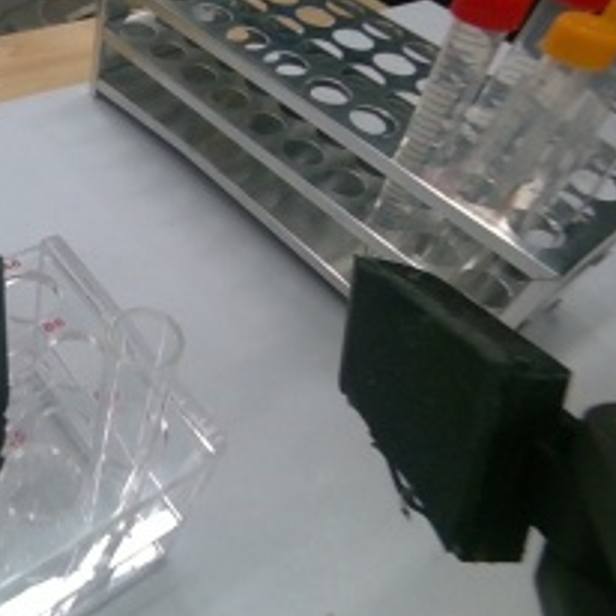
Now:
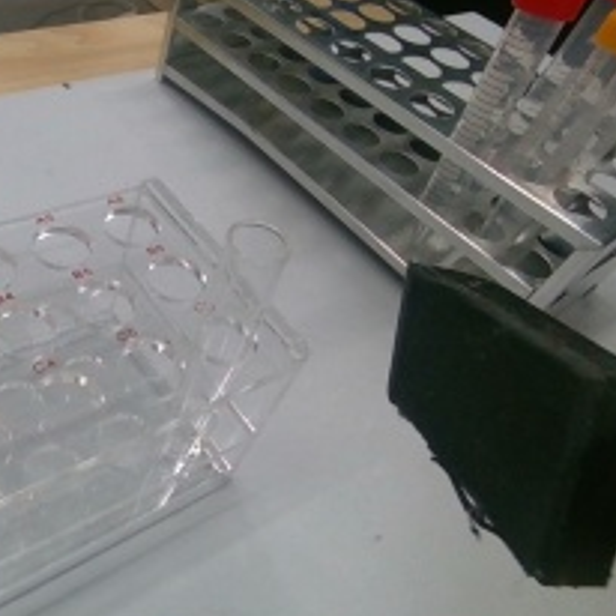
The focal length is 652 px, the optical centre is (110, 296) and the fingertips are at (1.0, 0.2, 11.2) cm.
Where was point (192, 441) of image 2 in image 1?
[113, 535]
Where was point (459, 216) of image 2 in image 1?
[408, 239]
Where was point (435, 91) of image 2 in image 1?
[376, 104]
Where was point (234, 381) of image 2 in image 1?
[141, 484]
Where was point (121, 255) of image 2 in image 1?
[17, 332]
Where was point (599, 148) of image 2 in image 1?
[553, 160]
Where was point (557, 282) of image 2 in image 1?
[519, 311]
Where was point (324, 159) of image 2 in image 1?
[267, 179]
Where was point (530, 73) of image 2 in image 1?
[480, 77]
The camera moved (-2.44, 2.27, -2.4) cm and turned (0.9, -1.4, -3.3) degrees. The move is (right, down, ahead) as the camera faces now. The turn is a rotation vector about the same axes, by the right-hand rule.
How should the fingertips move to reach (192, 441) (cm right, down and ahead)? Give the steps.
In image 1: (113, 535)
Lens distortion: small
Corrected for the turn = (113, 535) rotated by (-0.9, 1.4, 3.3) degrees = (115, 547)
Parallax in y = 547 - 441 = 106 px
Pixels from centre = 547 - 296 = 251 px
Depth = (focal length * move down - pixels from centre * move ahead) / parallax = (652 * 2.27 - 251 * (-2.4)) / 106 = (1480.04 - (-602.4)) / 106 = 2082.44 / 106 = 19.6 cm
Right of the camera = (x - centre x) * depth / focal length = (192 - 110) * 19.6 / 652 = 2.5 cm
Down from the camera = (y - centre y) * depth / focal length = (441 - 296) * 19.6 / 652 = 4.4 cm
From the fingertips = (right, down, depth) - fingertips = (2.5, 4.4, 19.6) - (1.0, 0.2, 11.2) = (1.5, 4.2, 8.4) cm
Would closing now pinch that exact spot? no
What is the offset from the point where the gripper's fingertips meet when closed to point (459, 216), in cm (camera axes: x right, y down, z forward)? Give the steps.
In image 1: (408, 239)
Lens distortion: small
Corrected for the turn = (408, 239) rotated by (-0.9, 1.4, 3.3) degrees = (430, 267)
Parallax in y = 267 - 216 = 51 px
Pixels from centre = 267 - 296 = -29 px
Depth = (focal length * move down - pixels from centre * move ahead) / parallax = (652 * 2.27 - (-29) * (-2.4)) / 51 = (1480.04 - 69.6) / 51 = 1410.44 / 51 = 27.7 cm
Right of the camera = (x - centre x) * depth / focal length = (459 - 110) * 27.7 / 652 = 14.8 cm
Down from the camera = (y - centre y) * depth / focal length = (216 - 296) * 27.7 / 652 = -3.4 cm
From the fingertips = (right, down, depth) - fingertips = (14.8, -3.4, 27.7) - (1.0, 0.2, 11.2) = (13.8, -3.6, 16.5) cm
Would closing now pinch that exact spot? no
